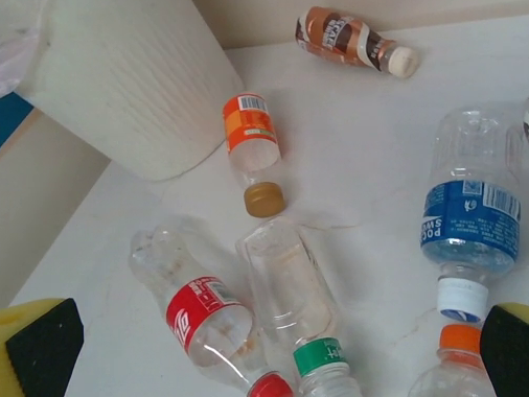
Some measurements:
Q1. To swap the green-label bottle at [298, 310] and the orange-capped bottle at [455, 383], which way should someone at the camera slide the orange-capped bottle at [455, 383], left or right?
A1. left

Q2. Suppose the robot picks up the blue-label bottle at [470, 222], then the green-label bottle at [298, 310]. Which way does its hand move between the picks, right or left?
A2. left

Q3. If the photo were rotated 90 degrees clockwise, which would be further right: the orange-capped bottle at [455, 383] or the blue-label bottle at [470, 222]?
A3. the blue-label bottle

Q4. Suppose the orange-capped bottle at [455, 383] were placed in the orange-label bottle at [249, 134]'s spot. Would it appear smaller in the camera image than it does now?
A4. yes

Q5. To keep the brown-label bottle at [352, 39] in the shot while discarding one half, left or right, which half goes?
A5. left

